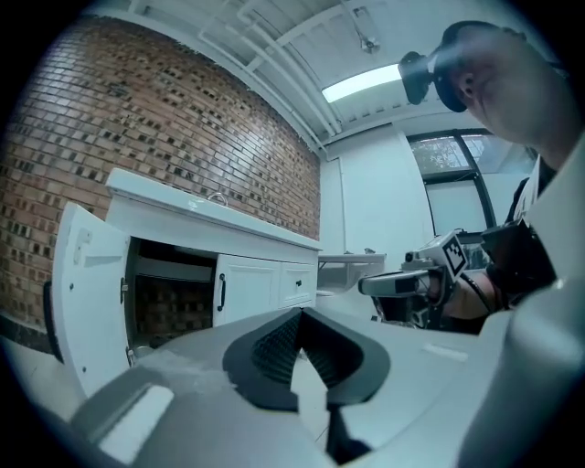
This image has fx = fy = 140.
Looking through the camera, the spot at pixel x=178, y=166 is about 65.7 cm away.
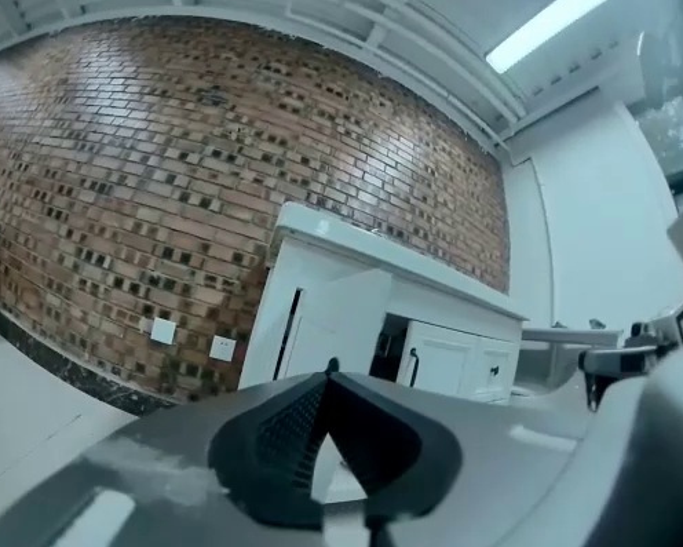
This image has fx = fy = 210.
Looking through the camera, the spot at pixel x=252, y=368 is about 36.6 cm away.
